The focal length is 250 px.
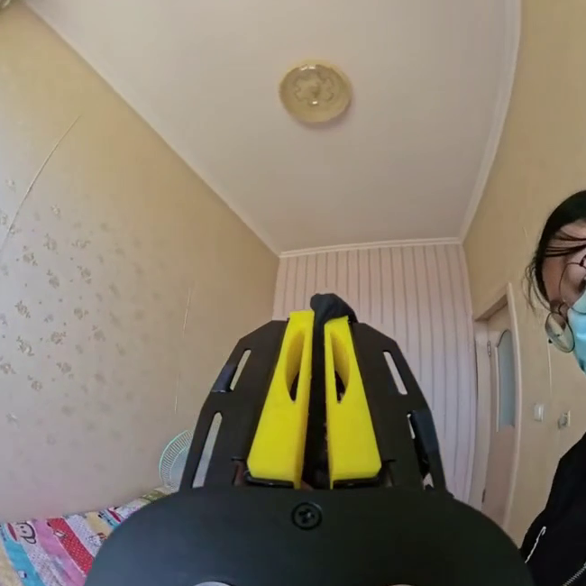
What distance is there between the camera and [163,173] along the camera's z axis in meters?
1.927

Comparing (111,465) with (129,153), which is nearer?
(111,465)

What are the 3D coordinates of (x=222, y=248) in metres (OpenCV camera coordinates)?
(-0.746, -0.473, 2.636)

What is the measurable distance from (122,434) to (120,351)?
22.10 inches

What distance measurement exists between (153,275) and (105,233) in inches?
19.53

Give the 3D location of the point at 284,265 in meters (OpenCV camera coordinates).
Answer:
(-0.127, -0.399, 3.701)

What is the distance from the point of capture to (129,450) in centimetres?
134.8

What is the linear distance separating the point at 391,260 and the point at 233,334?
2205 millimetres

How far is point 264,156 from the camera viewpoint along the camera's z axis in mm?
2212

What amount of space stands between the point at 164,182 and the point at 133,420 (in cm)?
185.8

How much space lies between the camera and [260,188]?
2.596 meters

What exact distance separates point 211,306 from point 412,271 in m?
2.461

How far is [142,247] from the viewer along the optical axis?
1.740m

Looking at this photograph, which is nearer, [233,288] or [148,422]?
[148,422]

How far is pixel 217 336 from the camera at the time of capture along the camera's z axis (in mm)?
2434

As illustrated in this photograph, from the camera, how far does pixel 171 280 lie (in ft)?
6.522

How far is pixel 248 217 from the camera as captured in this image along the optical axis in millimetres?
3039

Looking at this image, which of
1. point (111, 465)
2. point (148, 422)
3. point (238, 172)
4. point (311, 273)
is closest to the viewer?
point (111, 465)

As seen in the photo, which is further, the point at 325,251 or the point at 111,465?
the point at 325,251

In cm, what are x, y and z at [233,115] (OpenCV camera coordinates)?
(-51.1, -145.4, 181.1)

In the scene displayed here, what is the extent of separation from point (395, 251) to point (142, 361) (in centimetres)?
314.4

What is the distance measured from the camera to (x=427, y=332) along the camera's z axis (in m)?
2.715

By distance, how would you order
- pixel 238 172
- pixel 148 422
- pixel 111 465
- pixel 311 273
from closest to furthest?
pixel 111 465, pixel 148 422, pixel 238 172, pixel 311 273
